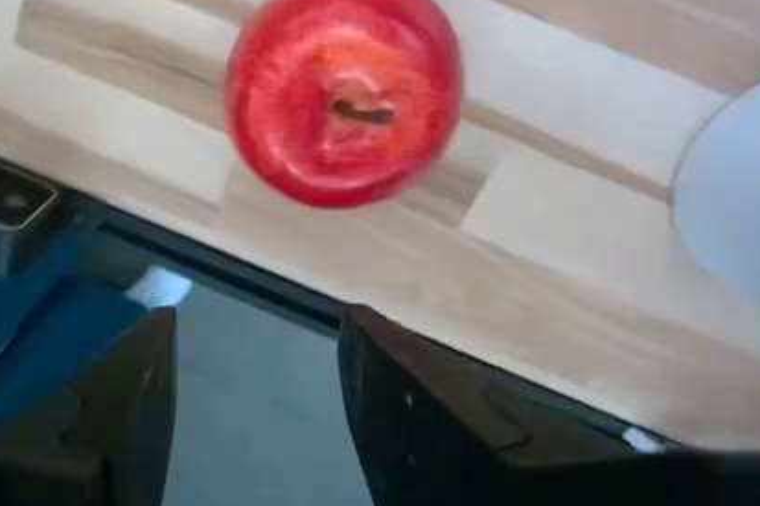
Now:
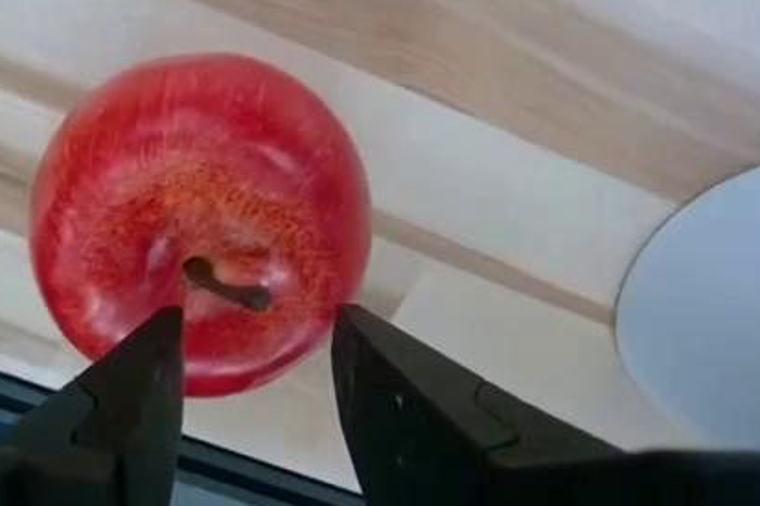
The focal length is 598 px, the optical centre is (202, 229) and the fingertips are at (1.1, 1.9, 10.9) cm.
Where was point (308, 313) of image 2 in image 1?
[417, 137]
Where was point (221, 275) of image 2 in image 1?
[359, 107]
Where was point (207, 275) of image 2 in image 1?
[349, 109]
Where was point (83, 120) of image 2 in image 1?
[275, 7]
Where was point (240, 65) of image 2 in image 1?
out of view
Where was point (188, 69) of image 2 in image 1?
out of view
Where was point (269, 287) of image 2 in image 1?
[392, 111]
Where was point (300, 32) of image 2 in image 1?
out of view
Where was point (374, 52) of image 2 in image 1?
out of view
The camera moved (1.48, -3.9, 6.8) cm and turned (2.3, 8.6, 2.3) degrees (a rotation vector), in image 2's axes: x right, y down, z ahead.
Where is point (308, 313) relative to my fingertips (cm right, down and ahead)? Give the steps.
Match in image 1: (417, 137)
Lens distortion: small
Corrected for the turn = (417, 137) rotated by (-2.3, -8.6, -2.3) degrees = (316, 158)
Disparity in y = 158 - 313 = -155 px
Pixels from centre = 158 - 229 = -71 px
Depth = (focal length · move down - pixels from centre · move ahead) / disparity = (598 · (-3.9) - (-71) · 6.8) / (-155) = (-2332.2 - (-482.8)) / (-155) = -1849.4 / (-155) = 11.9 cm
Right of the camera = (x - centre x) · depth / focal length = (308 - 202) · 11.9 / 598 = 2.1 cm
Down from the camera = (y - centre y) · depth / focal length = (313 - 229) · 11.9 / 598 = 1.7 cm
From the fingertips = (right, down, depth) - fingertips = (2.1, 1.7, 11.9) - (1.1, 1.9, 10.9) = (1.0, -0.2, 1.0) cm
Between the fingers? maybe
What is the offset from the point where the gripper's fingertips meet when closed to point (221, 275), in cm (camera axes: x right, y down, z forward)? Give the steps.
Match in image 1: (359, 107)
Lens distortion: small
Corrected for the turn = (359, 107) rotated by (-2.3, -8.6, -2.3) degrees = (261, 131)
Disparity in y = 131 - 275 = -144 px
Pixels from centre = 131 - 229 = -98 px
Depth = (focal length · move down - pixels from centre · move ahead) / disparity = (598 · (-3.9) - (-98) · 6.8) / (-144) = (-2332.2 - (-666.4)) / (-144) = -1665.8 / (-144) = 11.6 cm
Right of the camera = (x - centre x) · depth / focal length = (221 - 202) · 11.6 / 598 = 0.4 cm
Down from the camera = (y - centre y) · depth / focal length = (275 - 229) · 11.6 / 598 = 0.9 cm
From the fingertips = (right, down, depth) - fingertips = (0.4, 0.9, 11.6) - (1.1, 1.9, 10.9) = (-0.7, -1.0, 0.7) cm
Between the fingers? maybe
